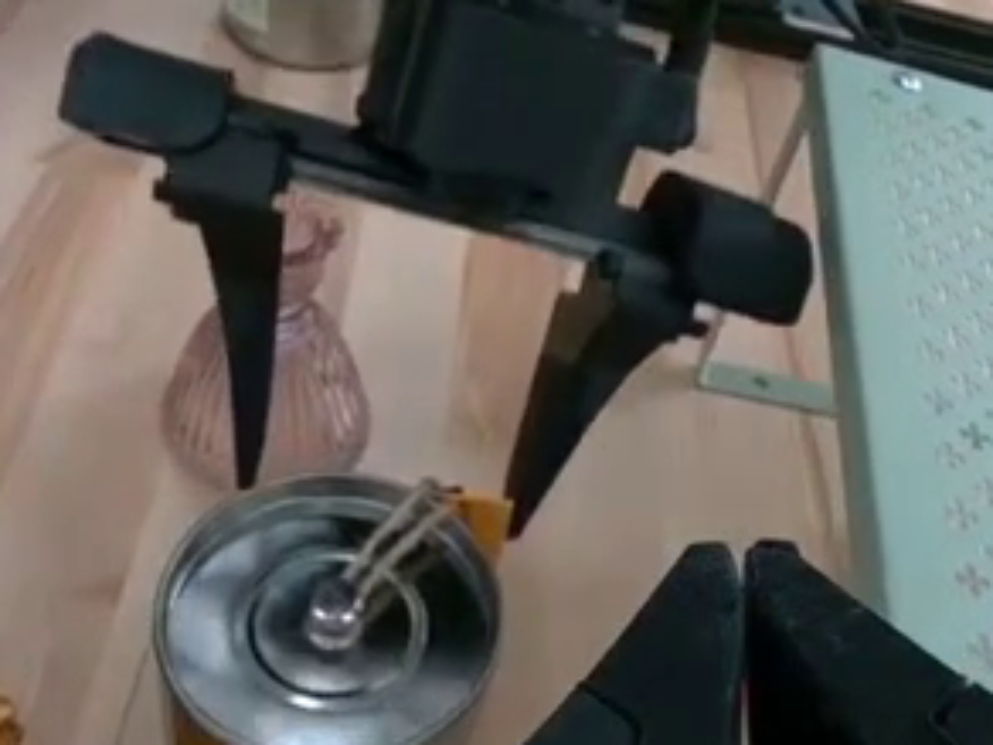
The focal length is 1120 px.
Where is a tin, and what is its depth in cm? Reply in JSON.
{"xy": [297, 716], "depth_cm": 22.6}
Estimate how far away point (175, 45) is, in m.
0.51
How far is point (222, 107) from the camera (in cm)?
24.3
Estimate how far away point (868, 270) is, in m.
0.27
